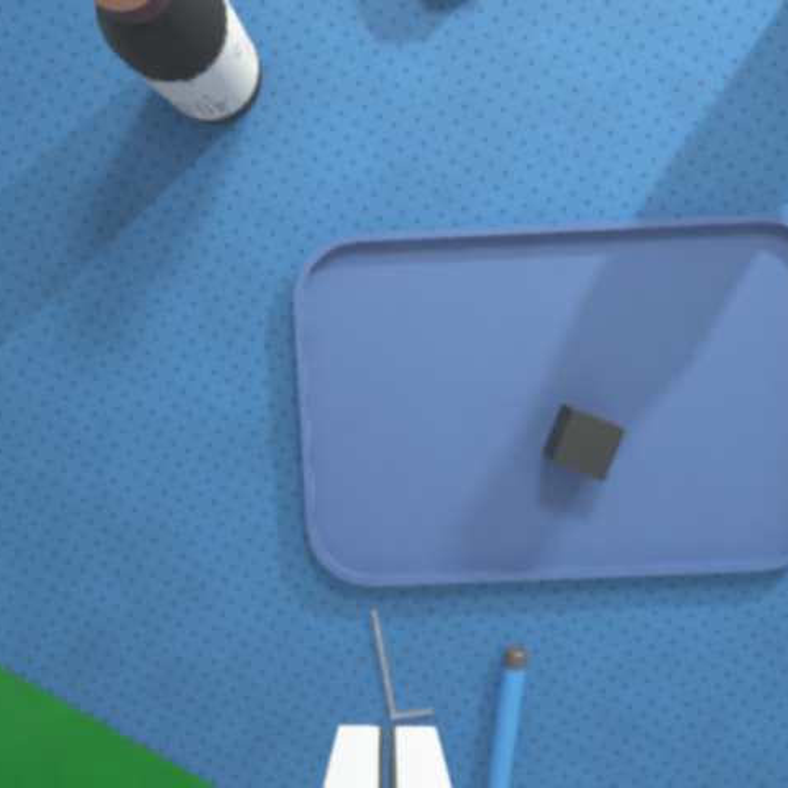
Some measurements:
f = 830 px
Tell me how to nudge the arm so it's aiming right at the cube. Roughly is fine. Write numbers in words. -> Right: nine centimetres / up: one centimetre.
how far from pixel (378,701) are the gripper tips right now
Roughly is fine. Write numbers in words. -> Thirty-three centimetres.
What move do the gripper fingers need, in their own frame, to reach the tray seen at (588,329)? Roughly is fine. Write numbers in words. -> Right: ten centimetres / up: six centimetres / forward: thirty centimetres.
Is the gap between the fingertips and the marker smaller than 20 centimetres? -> No.
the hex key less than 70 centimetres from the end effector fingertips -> Yes.
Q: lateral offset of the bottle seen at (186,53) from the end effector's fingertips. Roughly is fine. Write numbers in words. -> Left: seven centimetres.
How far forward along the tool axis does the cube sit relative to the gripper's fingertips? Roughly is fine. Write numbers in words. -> Twenty-seven centimetres.
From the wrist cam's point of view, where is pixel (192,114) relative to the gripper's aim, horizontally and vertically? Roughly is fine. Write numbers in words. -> Left: nine centimetres / up: seventeen centimetres.
